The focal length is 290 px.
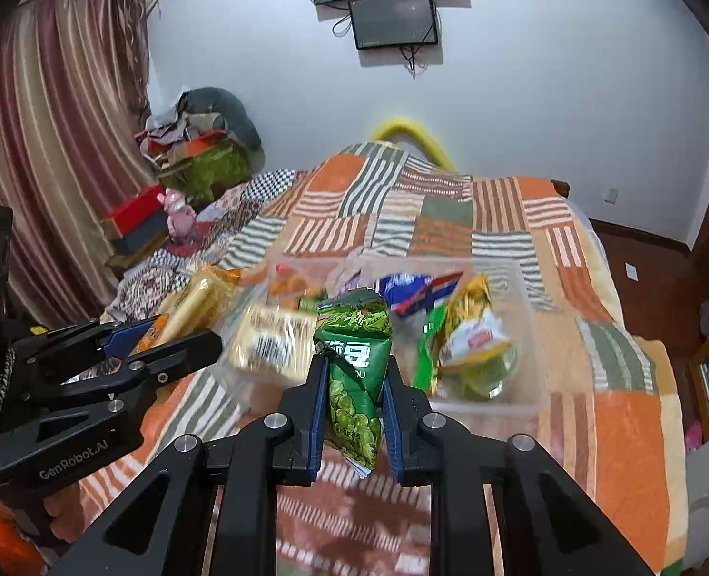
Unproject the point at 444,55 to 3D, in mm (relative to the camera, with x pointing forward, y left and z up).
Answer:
(1020, -429, 1098)

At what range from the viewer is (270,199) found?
1.023m

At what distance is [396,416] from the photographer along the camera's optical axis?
80 millimetres

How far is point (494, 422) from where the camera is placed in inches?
6.18

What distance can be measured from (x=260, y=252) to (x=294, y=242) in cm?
7.8

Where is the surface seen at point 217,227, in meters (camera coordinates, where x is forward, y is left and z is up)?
(0.955, 0.486, 0.217)

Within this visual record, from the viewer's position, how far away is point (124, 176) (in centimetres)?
127.6

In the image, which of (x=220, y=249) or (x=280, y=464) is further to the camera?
(x=220, y=249)

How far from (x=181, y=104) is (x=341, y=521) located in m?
2.015

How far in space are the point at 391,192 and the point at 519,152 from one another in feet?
3.566

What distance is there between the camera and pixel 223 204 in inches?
44.22

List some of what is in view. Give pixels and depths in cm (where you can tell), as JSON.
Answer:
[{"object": "yellow packet", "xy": [473, 331], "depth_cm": 19.1}, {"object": "blue packet", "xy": [416, 288], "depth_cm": 23.8}, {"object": "green pea snack bag", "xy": [356, 359], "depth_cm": 9.7}, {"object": "barcode-marked cracker pack", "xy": [273, 340], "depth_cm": 21.1}, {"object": "clear plastic bin", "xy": [525, 359]}, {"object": "wall-mounted screen", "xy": [394, 21]}]

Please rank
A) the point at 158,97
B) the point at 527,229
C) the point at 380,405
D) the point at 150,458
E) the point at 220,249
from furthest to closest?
the point at 158,97
the point at 220,249
the point at 527,229
the point at 150,458
the point at 380,405

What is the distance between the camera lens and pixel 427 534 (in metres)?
0.142

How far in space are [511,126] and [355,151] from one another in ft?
3.115

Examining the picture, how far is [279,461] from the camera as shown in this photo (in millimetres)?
63

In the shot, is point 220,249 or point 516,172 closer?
point 220,249

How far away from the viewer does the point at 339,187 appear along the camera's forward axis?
27.68 inches
